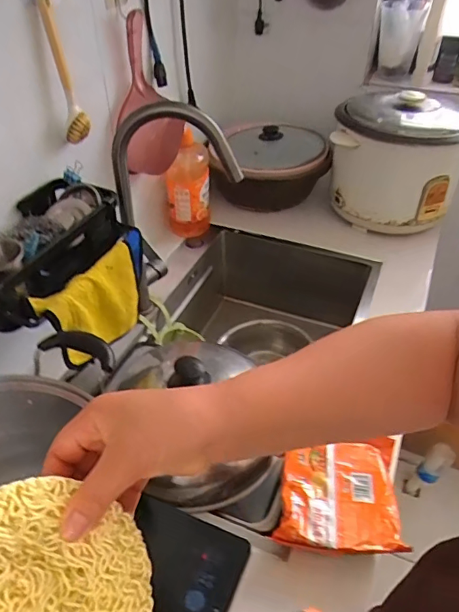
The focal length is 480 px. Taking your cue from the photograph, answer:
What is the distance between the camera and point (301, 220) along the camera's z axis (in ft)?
3.97

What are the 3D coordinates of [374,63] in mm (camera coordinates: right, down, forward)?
(367, -616, 1228)

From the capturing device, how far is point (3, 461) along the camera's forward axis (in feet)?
1.83

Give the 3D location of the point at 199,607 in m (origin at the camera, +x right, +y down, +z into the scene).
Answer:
(-0.032, 0.312, 0.502)

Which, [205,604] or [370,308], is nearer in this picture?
[205,604]

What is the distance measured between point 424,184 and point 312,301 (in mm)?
356

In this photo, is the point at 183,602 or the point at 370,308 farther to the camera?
the point at 370,308

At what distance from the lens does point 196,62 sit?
4.923 ft

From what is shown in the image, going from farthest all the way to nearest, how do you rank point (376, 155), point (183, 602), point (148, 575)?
point (376, 155) → point (183, 602) → point (148, 575)

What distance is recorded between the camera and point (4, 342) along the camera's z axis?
666 mm

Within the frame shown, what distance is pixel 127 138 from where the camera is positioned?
0.72m

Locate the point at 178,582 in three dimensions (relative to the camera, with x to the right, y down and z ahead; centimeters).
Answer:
(-5.4, 29.5, 51.7)

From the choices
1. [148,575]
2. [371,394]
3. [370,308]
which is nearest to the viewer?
[148,575]

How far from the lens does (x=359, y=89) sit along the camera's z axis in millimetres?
1201

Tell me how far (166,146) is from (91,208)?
0.26 m

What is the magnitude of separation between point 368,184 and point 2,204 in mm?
741

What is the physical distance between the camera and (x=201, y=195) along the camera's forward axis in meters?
1.08

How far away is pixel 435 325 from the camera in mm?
363

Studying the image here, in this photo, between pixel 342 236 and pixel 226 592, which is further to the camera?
pixel 342 236

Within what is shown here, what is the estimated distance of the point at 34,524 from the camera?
28.4 cm

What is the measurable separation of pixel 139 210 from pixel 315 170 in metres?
0.41

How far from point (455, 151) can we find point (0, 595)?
103.4cm

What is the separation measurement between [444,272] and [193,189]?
738mm
